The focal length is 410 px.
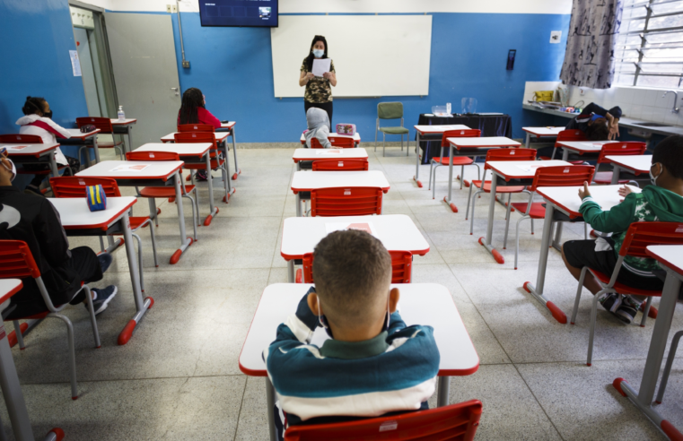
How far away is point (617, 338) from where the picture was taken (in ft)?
7.83

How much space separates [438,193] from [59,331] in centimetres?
410

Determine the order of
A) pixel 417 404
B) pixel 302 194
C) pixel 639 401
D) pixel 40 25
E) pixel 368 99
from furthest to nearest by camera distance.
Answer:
1. pixel 368 99
2. pixel 40 25
3. pixel 302 194
4. pixel 639 401
5. pixel 417 404

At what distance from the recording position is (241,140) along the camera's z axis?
7969mm

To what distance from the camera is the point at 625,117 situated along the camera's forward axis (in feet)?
19.4

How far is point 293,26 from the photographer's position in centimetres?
727

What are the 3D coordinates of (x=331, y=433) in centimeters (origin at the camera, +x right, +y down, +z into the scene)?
(-2, 44, 84)

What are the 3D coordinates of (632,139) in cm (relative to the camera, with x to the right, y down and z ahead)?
(409, -114, 578)

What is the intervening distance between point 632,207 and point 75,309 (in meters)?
3.31

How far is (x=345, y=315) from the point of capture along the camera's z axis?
0.92 meters

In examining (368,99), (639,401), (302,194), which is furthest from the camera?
(368,99)

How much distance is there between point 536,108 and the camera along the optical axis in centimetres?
740

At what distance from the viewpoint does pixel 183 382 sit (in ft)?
6.79

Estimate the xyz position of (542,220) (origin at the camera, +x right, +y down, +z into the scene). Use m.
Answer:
(2.12, 0.00, 4.34)

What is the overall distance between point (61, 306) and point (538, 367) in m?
2.40

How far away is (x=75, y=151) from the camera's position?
620 centimetres

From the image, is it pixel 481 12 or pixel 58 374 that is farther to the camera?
pixel 481 12

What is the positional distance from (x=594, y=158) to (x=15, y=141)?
20.7 feet

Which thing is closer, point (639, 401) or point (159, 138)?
point (639, 401)

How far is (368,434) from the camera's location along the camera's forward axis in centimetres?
85

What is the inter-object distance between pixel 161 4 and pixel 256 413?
7.55 m

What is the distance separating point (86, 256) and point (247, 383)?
3.67 feet

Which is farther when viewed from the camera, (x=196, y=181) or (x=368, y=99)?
(x=368, y=99)
